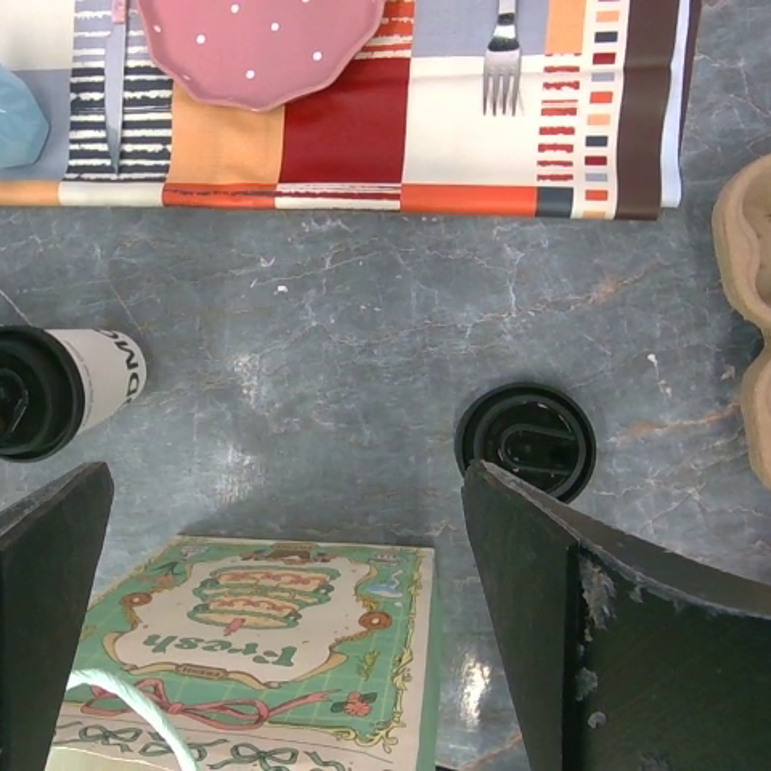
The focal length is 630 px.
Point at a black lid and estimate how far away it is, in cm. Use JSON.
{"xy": [527, 429], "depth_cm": 41.0}
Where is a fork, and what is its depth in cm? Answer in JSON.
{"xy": [501, 63], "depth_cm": 43.9}
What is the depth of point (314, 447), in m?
0.487
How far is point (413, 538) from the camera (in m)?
0.473
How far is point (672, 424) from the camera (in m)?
0.427
